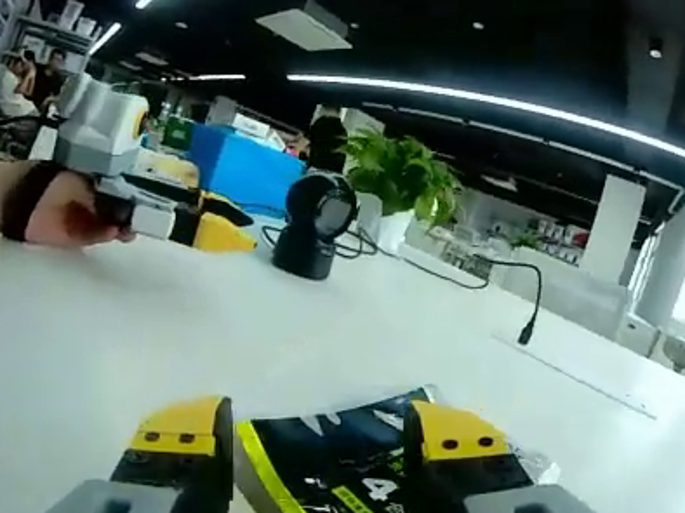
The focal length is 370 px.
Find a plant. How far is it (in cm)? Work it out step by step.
Location: (400, 171)
Edges: (392, 212), (407, 137)
Apparent size = sqrt((407 - 392)^2 + (212 - 137)^2) = 76 px
Actual size ≈ 19.9 cm
Depth = focal length * actual size / apparent size = 370 * 19.9 / 76 = 96.9 cm
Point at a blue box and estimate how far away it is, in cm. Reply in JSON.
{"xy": [246, 171], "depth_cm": 73.3}
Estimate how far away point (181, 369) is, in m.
0.188
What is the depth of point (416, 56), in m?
3.909
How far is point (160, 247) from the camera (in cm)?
37.2
